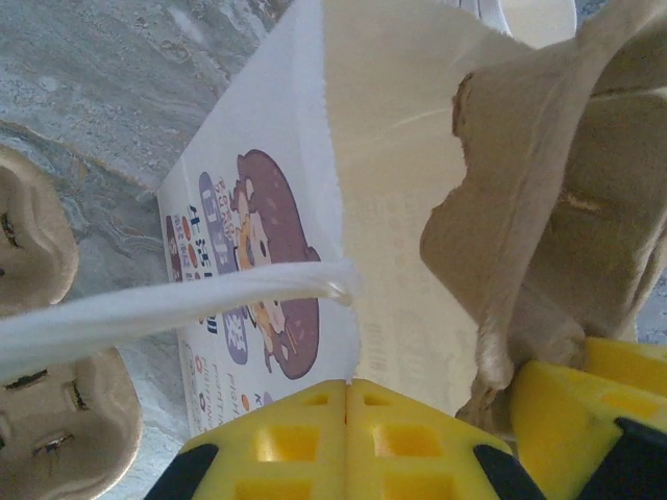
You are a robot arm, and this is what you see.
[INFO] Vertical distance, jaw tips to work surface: 26.5cm.
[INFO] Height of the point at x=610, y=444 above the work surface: 30.4cm.
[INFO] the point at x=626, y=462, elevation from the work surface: 30.6cm.
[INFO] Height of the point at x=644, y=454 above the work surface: 30.9cm.
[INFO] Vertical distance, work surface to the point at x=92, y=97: 0.0cm.
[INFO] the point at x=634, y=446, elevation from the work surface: 30.7cm.
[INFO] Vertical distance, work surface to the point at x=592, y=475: 30.0cm.
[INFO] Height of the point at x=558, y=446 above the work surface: 29.1cm.
